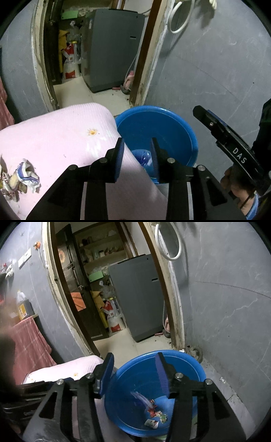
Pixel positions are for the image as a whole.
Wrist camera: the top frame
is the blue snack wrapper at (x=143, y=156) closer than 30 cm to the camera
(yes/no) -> No.
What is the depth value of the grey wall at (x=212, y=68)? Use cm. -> 43.6 cm.
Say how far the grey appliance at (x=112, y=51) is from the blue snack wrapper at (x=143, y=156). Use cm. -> 87.6 cm.
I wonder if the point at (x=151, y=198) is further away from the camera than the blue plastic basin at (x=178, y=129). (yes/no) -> No.
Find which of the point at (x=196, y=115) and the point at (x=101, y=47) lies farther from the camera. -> The point at (x=101, y=47).
